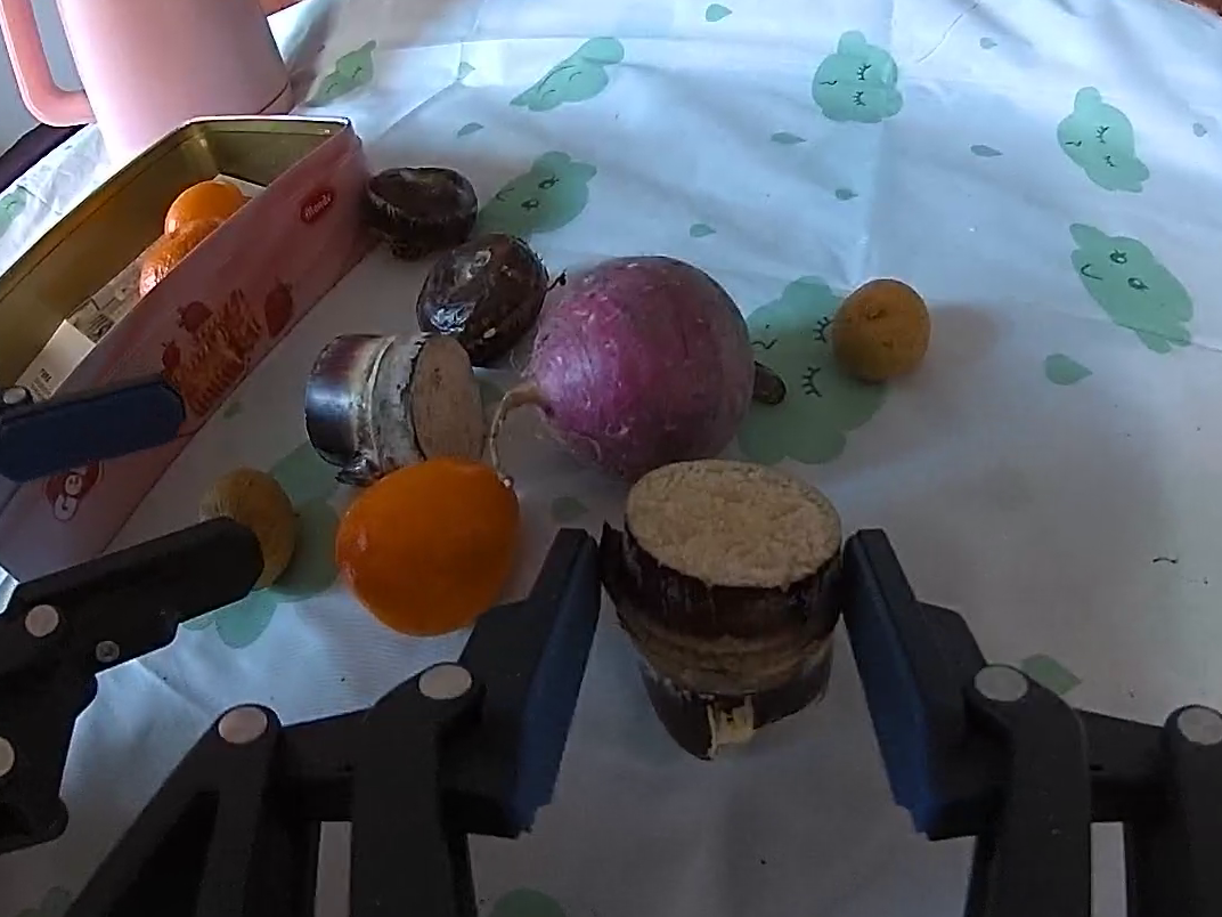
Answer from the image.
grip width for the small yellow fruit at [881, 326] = 26 mm
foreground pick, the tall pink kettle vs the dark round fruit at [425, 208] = the dark round fruit
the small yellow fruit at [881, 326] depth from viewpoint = 172 mm
